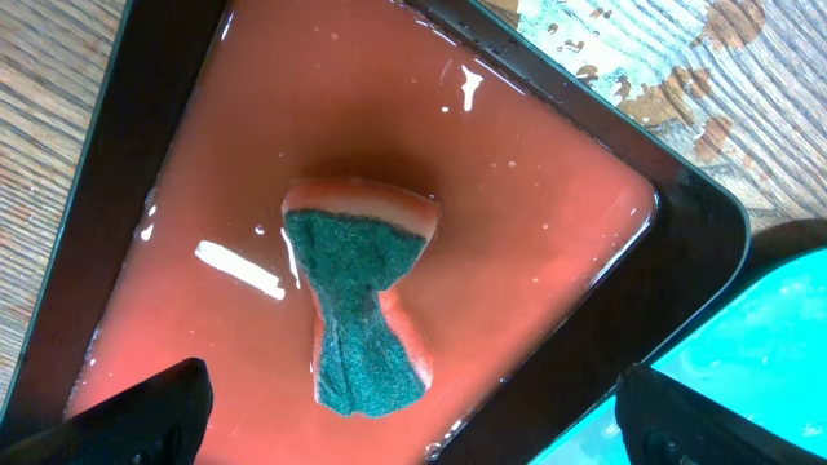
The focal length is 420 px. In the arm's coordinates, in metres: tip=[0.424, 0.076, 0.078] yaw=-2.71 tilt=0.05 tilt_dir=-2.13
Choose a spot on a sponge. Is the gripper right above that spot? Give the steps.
Sponge: pixel (359, 224)
Where the gripper would land: (406, 266)
Error right in the picture ≈ -0.015 m
Error up in the picture ≈ 0.016 m
Picture right, in the arm's axes = (cos(yaw), sin(yaw)) = (cos(-2.71), sin(-2.71)) = (-0.908, -0.418)
Picture up, in the arm's axes = (-sin(yaw), cos(yaw)) = (0.418, -0.908)
Move = error right · picture right + error up · picture up = -0.015 · (-0.908, -0.418) + 0.016 · (0.418, -0.908) = (0.020, -0.008) m
Target = tip + move = (0.424, 0.076) + (0.020, -0.008) = (0.444, 0.068) m
Distance to move = √(0.020² + (-0.008)²) = 0.022 m
Lined up (within 0.02 m)? 0.022 ≥ 0.02, so no
